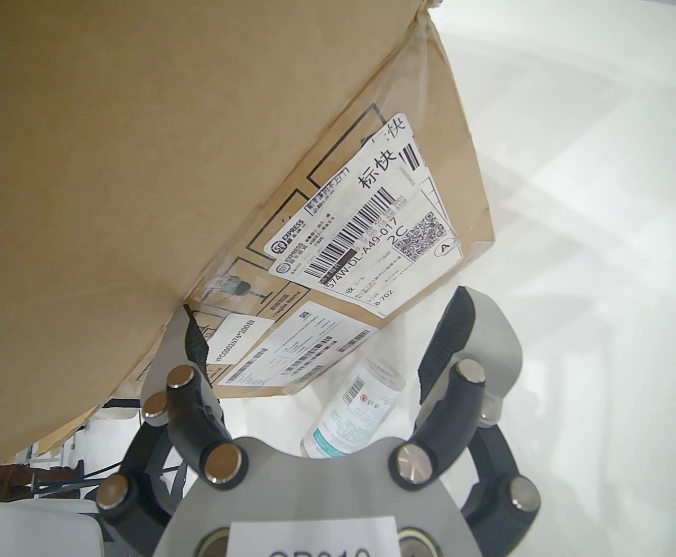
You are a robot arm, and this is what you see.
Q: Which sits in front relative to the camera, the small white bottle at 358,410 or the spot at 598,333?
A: spot at 598,333
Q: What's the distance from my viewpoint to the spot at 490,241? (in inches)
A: 7.0
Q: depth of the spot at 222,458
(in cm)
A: 5.7
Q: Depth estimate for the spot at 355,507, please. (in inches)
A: 2.0
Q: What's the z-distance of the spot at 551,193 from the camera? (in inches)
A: 6.6
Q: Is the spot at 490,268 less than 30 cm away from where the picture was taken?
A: Yep.
